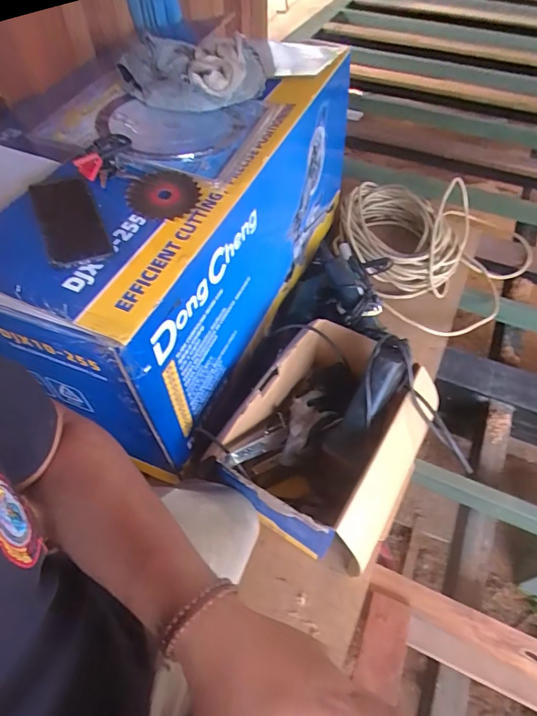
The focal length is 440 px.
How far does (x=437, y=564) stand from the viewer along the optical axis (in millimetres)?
1568

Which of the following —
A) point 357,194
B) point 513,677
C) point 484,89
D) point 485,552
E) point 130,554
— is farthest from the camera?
point 484,89

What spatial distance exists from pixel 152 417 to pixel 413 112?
6.038 feet

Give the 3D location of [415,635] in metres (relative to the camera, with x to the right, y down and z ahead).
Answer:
(0.233, 0.439, 0.692)

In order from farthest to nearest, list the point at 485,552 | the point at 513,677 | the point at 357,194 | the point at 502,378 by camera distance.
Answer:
the point at 357,194 → the point at 502,378 → the point at 485,552 → the point at 513,677

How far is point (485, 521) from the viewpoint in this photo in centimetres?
86.1

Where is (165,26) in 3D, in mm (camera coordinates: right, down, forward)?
(-269, -863, 1140)

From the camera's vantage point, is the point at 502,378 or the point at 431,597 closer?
the point at 431,597

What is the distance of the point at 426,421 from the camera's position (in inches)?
30.84

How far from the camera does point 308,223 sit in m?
1.046

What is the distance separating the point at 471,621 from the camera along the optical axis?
2.295ft

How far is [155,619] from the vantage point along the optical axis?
277 mm

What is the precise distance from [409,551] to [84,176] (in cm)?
154.1

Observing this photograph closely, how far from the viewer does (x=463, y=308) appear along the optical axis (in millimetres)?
1151

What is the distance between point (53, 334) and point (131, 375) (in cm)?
10.1

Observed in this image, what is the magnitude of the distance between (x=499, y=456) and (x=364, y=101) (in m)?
1.705

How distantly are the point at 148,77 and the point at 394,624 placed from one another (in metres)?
1.005

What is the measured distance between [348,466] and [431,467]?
22.2 centimetres

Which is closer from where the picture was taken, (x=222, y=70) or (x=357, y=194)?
(x=222, y=70)

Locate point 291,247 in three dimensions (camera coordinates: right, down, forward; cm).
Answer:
(5.2, -24.8, 97.8)

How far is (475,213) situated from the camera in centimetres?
135.1

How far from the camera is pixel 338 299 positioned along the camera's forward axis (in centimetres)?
98.0
